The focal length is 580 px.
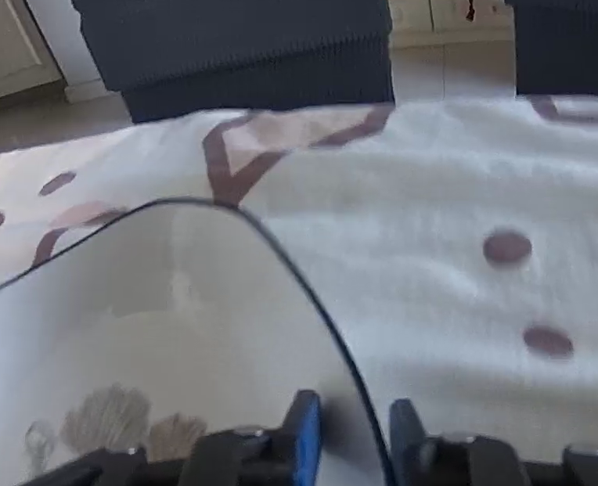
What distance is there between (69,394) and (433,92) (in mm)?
1580

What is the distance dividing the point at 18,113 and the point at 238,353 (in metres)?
2.558

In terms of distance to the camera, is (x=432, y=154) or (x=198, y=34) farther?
(x=198, y=34)

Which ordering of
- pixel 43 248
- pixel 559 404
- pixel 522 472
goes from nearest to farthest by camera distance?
pixel 522 472 < pixel 559 404 < pixel 43 248

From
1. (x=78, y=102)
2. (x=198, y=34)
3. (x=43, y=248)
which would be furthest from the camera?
(x=78, y=102)

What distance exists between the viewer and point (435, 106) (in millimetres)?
312

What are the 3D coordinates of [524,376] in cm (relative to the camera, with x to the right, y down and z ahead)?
(8.1, 4.8, 19.7)

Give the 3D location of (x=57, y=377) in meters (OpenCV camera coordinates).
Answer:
(-0.087, 0.046, 0.191)

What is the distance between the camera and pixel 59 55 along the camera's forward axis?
6.911ft

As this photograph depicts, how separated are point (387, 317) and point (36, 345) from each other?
0.136 meters

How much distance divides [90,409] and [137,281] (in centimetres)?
4.7

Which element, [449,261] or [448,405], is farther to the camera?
[449,261]

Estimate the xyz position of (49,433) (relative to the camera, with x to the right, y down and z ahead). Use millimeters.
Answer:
(-88, 64, 182)

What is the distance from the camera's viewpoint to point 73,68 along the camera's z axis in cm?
214.3

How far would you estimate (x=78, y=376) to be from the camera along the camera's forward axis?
7.49 inches

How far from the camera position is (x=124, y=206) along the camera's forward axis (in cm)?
32.8

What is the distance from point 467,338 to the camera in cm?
21.4

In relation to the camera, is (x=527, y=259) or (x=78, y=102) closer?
(x=527, y=259)

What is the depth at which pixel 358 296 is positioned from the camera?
242 mm

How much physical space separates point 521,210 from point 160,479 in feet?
0.697

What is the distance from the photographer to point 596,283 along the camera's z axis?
0.214 metres

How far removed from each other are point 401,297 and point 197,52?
59.0cm

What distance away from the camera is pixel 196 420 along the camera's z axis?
170 millimetres
